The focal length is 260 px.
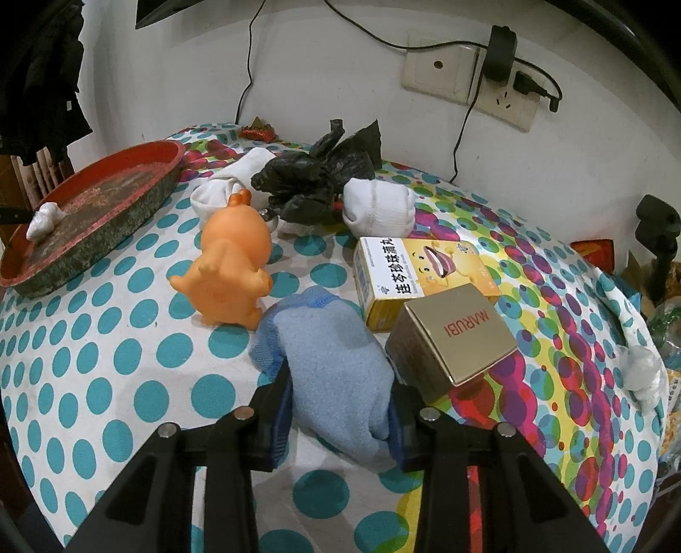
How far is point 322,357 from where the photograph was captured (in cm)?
9.8

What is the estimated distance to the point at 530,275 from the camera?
0.202 m

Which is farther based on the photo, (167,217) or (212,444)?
(167,217)

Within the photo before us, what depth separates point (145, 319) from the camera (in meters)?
0.139

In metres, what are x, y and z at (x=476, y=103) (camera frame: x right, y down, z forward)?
(0.168, -0.226, 0.213)

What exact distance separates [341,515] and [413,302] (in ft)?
0.337

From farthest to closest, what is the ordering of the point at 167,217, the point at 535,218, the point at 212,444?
the point at 535,218 → the point at 167,217 → the point at 212,444

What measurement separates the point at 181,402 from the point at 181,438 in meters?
0.059

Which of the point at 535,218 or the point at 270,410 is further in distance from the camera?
the point at 535,218

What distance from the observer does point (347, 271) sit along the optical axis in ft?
0.598

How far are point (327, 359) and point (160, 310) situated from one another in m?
0.124

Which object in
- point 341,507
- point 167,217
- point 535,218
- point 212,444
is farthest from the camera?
point 535,218

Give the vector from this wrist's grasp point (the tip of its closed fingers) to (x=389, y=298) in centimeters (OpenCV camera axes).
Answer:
(2.6, -3.4, 0.0)

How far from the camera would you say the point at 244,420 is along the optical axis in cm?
7.0

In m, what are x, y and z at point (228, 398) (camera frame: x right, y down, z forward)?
(-0.054, 0.053, 0.116)

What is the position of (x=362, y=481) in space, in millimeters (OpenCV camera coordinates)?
(12, 85, 96)

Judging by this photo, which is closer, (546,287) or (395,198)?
(395,198)

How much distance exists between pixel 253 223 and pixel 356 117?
0.914ft

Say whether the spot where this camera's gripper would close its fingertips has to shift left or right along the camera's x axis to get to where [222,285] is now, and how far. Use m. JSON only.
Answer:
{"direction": "left", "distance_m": 0.054}

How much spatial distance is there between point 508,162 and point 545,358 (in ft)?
0.813

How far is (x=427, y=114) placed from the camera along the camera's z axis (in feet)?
0.850

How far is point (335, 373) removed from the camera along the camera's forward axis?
93 mm

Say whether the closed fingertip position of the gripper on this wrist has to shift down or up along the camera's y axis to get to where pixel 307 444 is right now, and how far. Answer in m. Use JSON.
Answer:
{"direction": "down", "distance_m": 0.033}

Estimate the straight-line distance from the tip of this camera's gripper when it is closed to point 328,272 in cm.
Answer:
7.2

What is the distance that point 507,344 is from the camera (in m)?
0.100

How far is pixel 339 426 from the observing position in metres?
0.087

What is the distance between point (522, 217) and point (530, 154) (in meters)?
0.091
